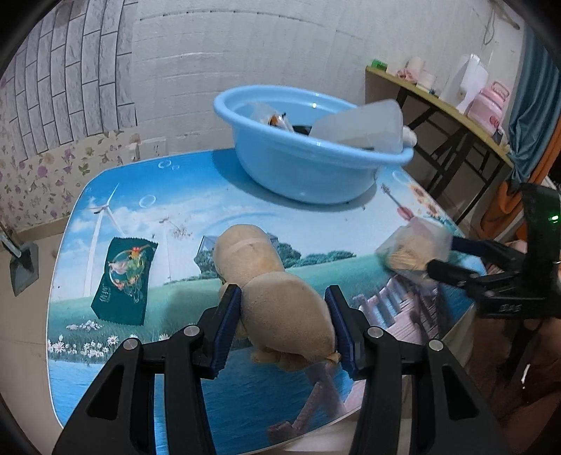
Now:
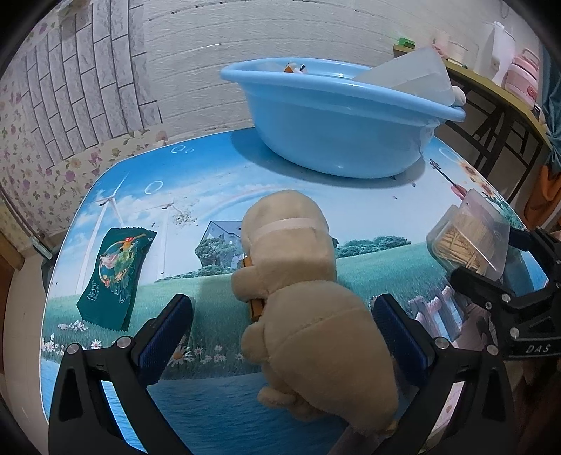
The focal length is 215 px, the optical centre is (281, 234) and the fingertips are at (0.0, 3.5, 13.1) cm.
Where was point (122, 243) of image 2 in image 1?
[130, 251]
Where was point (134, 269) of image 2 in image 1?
[145, 275]
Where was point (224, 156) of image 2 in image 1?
[208, 177]
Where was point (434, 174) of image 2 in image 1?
[384, 198]
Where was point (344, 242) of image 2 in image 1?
[305, 255]
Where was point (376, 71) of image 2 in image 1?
[343, 120]
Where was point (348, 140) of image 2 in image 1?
[312, 178]
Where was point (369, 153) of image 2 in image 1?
[327, 187]
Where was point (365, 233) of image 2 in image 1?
[321, 248]
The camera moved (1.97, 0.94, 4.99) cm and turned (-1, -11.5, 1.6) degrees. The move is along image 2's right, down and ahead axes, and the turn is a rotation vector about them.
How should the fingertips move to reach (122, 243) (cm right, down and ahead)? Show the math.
In image 1: (130, 251)
Lens distortion: large, but it mostly cancels out here
With the camera's turn undone = (130, 251) rotated by (1, 11.5, -1.6) degrees = (188, 249)
Shift in x = 188 - 122 = 66 px
Pixels from centre = 188 - 281 = -93 px
Depth = (focal length · move right - pixels from centre · move ahead) / shift = (215 · 1.97 - (-93) · 4.99) / 66 = (423.55 - (-464.07)) / 66 = 887.62 / 66 = 13.4 cm
Right of the camera ≈ -12.4 cm
Down from the camera ≈ 0.7 cm
From the fingertips = (right, down, depth) - fingertips = (-12.4, 0.7, 13.4) - (0.0, 3.5, 13.1) = (-12.4, -2.8, 0.3) cm
Between the fingers? no
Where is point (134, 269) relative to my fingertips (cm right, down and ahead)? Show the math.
In image 1: (145, 275)
Lens distortion: large, but it mostly cancels out here
With the camera's turn undone = (145, 275) rotated by (1, 11.5, -1.6) degrees = (201, 270)
Shift in x = 201 - 134 = 67 px
Pixels from centre = 201 - 281 = -80 px
Depth = (focal length · move right - pixels from centre · move ahead) / shift = (215 · 1.97 - (-80) · 4.99) / 67 = (423.55 - (-399.2)) / 67 = 822.75 / 67 = 12.3 cm
Right of the camera ≈ -10.3 cm
Down from the camera ≈ 2.5 cm
From the fingertips = (right, down, depth) - fingertips = (-10.3, 2.5, 12.3) - (0.0, 3.5, 13.1) = (-10.3, -1.0, -0.8) cm
Between the fingers? no
